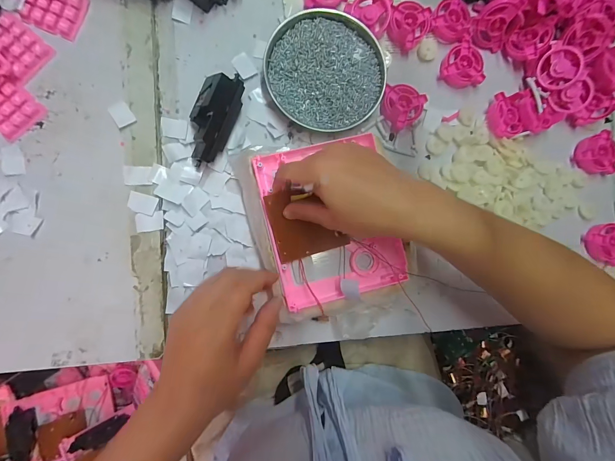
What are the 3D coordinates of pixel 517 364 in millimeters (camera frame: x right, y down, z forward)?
(501, 318, 724)

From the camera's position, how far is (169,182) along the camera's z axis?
1.093 ft

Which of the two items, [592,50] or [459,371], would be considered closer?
[592,50]

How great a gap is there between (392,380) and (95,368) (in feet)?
1.919

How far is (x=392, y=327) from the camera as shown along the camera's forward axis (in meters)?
0.364

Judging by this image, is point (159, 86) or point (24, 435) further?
point (24, 435)

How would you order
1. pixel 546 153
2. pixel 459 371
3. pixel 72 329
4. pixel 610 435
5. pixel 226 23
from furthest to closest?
pixel 459 371 → pixel 546 153 → pixel 226 23 → pixel 72 329 → pixel 610 435

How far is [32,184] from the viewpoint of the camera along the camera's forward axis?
317 mm

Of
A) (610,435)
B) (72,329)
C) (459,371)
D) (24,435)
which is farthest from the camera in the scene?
(459,371)

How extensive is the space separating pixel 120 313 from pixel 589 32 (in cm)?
61.8

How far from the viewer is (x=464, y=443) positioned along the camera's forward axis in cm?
24.1

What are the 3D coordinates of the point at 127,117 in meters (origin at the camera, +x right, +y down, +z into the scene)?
(-0.195, -0.123, 0.330)

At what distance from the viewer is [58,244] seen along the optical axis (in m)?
0.319

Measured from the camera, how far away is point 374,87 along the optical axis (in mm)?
349

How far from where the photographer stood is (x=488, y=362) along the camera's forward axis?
0.726 metres

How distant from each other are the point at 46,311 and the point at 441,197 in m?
0.401

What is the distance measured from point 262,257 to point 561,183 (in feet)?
1.280

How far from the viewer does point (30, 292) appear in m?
0.318

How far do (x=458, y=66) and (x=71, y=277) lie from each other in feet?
1.645

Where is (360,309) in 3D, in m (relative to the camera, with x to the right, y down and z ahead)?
(0.057, 0.085, 0.328)

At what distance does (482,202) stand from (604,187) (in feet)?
0.608

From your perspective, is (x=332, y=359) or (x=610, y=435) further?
(x=332, y=359)

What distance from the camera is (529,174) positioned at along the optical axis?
1.256ft
